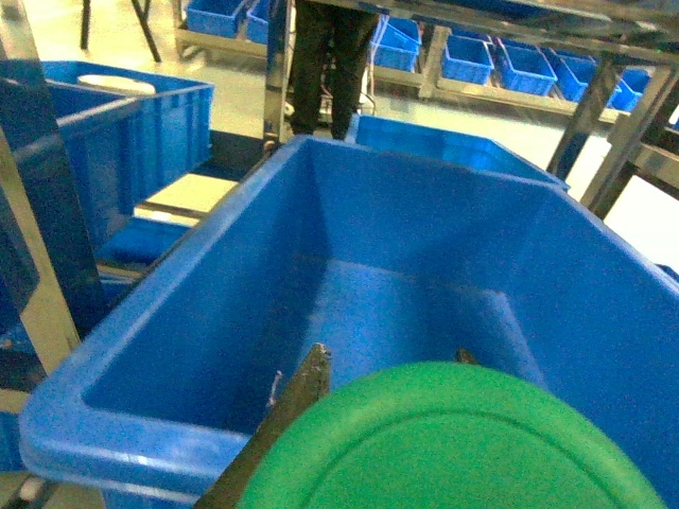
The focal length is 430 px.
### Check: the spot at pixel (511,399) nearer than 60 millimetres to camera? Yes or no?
No.

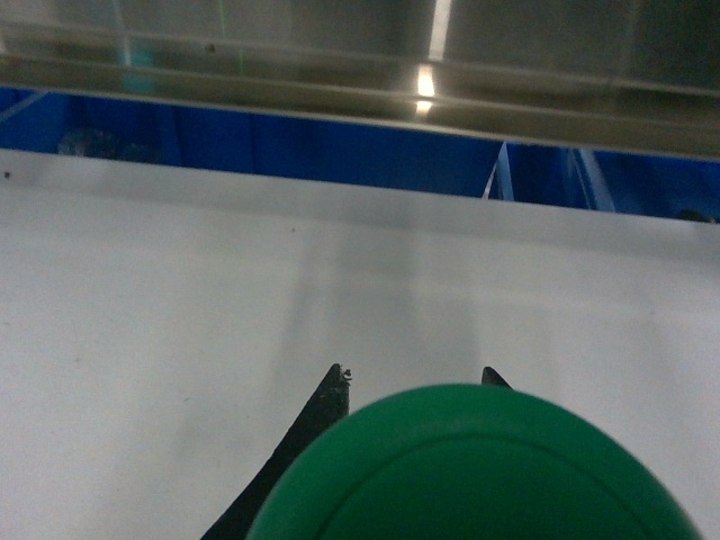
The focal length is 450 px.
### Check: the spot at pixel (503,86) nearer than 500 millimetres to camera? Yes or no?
Yes.

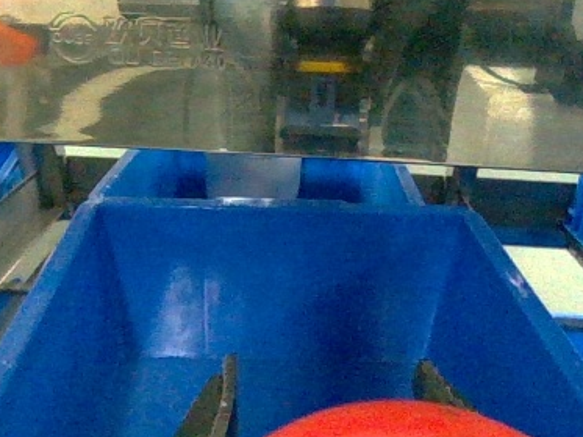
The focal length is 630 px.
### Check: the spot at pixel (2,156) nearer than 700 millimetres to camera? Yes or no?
No.

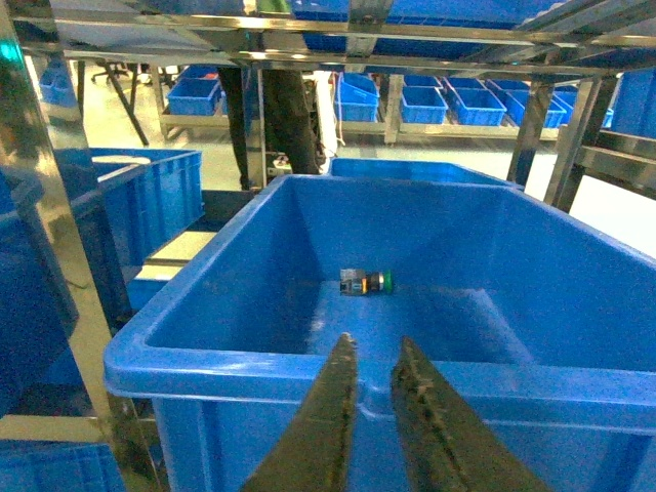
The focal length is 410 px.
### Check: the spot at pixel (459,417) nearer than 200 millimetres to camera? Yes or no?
Yes.

